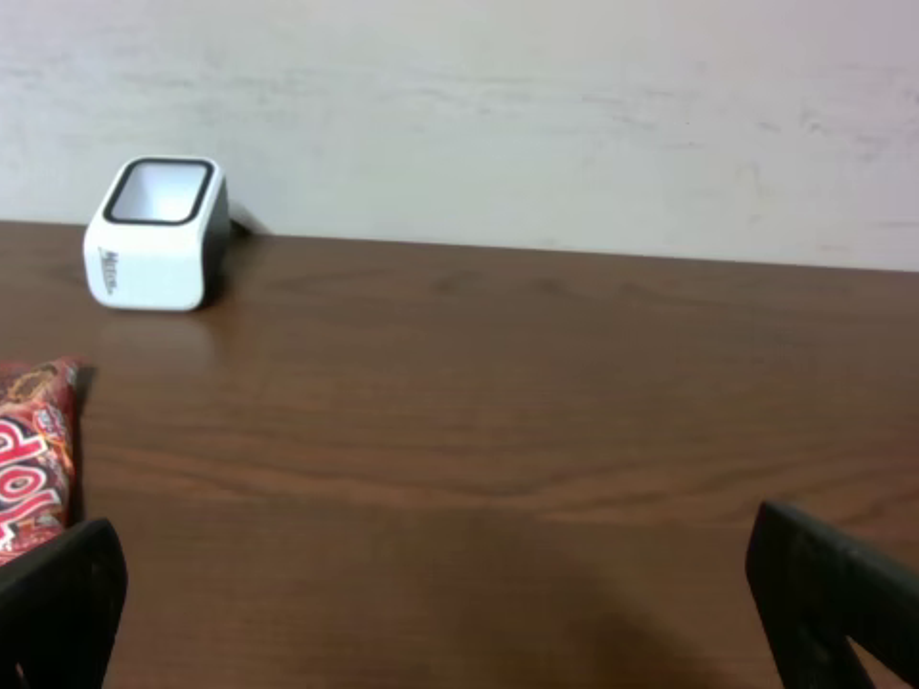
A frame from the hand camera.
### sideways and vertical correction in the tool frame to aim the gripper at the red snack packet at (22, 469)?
7.8 inches to the left; 4.4 inches down

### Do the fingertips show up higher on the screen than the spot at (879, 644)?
yes

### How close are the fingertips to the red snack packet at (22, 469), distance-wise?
11.3 inches

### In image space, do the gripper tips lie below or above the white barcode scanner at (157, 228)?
below

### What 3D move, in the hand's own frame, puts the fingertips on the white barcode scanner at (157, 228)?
7.8 inches to the left; 1.7 inches down; 14.8 inches forward

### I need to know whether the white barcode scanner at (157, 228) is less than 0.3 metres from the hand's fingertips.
no

